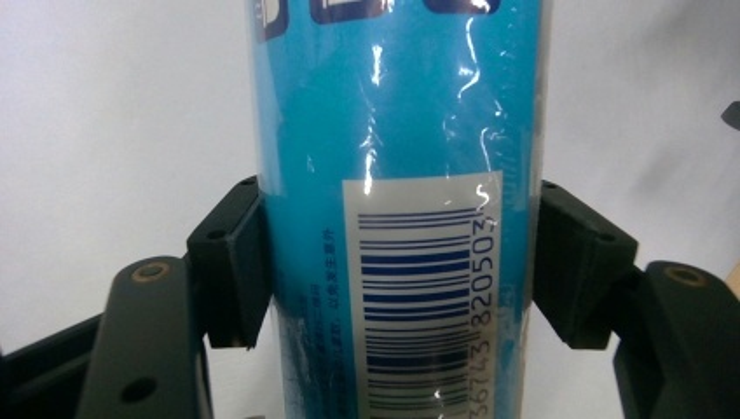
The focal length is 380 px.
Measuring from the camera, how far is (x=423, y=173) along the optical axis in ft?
0.214

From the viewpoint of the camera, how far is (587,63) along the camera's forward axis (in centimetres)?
18.9

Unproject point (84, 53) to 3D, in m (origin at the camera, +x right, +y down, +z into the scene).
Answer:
(-0.131, -0.072, 0.173)

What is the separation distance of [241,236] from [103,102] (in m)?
0.148

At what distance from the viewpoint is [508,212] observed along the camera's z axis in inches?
2.77

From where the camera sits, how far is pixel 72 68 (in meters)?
0.173

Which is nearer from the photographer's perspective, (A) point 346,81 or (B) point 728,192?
(A) point 346,81

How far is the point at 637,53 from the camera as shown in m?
0.191

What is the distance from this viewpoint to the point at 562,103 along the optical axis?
18.7 centimetres

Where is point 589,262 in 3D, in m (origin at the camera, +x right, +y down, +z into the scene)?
(0.044, 0.011, 0.075)

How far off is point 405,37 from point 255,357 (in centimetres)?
16.4

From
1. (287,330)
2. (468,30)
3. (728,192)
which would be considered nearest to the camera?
(468,30)

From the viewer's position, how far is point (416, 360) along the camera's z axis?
73 millimetres

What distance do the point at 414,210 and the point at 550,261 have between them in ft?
0.142

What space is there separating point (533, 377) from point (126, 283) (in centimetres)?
18.3

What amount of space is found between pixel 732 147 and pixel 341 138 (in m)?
0.233

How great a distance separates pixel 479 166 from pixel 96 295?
0.613ft

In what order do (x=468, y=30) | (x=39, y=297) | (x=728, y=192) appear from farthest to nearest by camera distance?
(x=728, y=192)
(x=39, y=297)
(x=468, y=30)

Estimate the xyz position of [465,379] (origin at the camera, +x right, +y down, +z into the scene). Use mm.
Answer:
(20, 35, 76)

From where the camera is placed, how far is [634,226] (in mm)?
191

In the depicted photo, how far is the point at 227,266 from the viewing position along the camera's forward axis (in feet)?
0.239

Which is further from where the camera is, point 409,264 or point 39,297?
point 39,297

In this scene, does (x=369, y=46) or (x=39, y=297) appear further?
(x=39, y=297)
